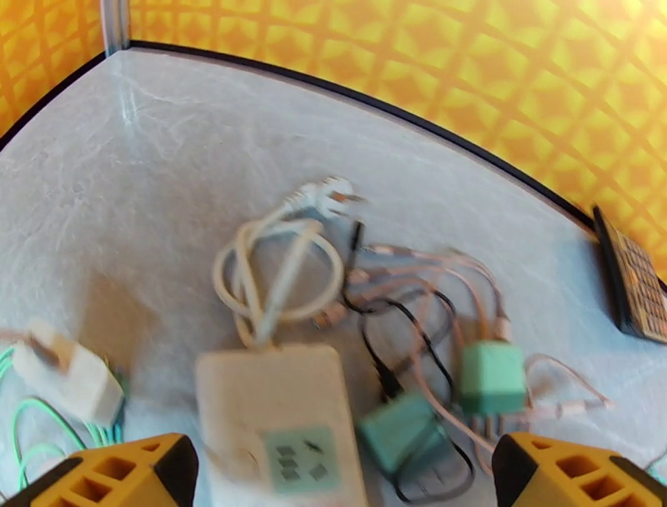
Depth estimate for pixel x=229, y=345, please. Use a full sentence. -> In this image, the depth of pixel x=229, y=345 is roughly 206 millimeters.
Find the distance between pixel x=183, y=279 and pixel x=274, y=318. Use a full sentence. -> The real-world distance between pixel x=183, y=279 and pixel x=274, y=318 is approximately 69 millimeters.
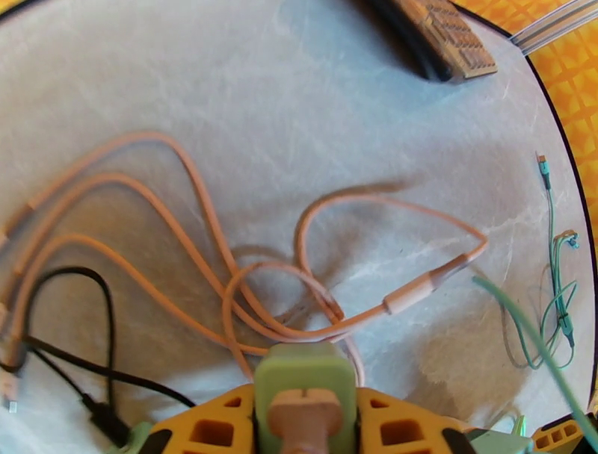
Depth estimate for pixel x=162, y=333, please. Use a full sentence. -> In this image, the depth of pixel x=162, y=333 is roughly 117 millimeters.
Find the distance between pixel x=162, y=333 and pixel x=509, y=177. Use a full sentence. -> The real-world distance between pixel x=162, y=333 and pixel x=509, y=177 is approximately 283 millimeters.
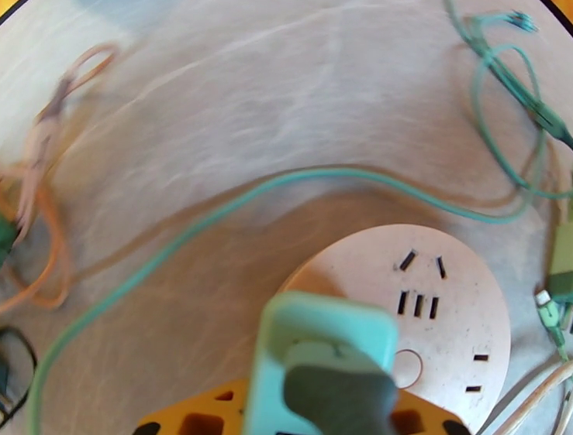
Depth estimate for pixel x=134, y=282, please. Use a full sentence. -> In this image, the depth of pixel x=134, y=282 is roughly 125 millimeters.
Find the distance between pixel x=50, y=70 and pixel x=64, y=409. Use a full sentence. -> The real-world distance between pixel x=50, y=70 and pixel x=64, y=409 is approximately 196 millimeters.
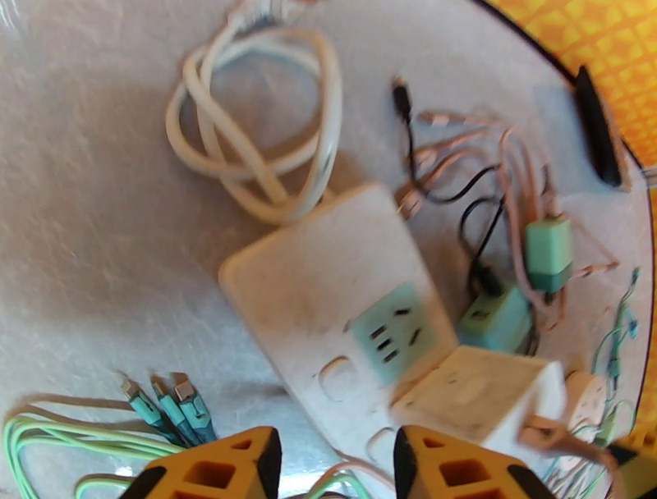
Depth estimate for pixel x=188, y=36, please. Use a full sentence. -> In this image, the depth of pixel x=188, y=36 is roughly 138 millimeters.
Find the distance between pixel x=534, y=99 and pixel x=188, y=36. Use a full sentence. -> The real-world distance between pixel x=534, y=99 and pixel x=188, y=36 is approximately 295 millimeters.
